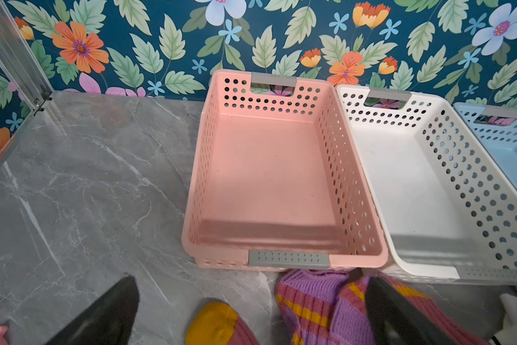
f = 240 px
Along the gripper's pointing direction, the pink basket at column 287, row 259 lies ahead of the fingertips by 9.7 cm.
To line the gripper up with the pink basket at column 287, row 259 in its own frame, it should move 3.0 cm right and 9.7 cm down.
